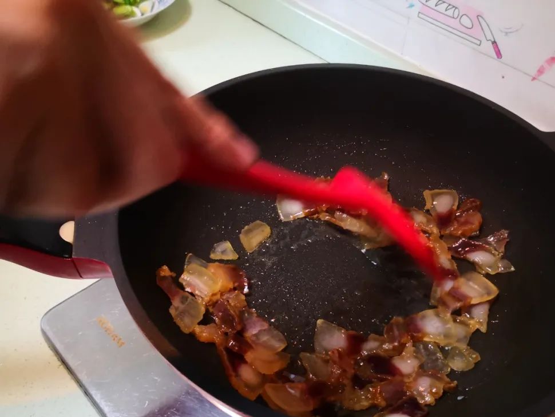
Depth to the red silicone spatula near 325,193, please.
About 478 millimetres.
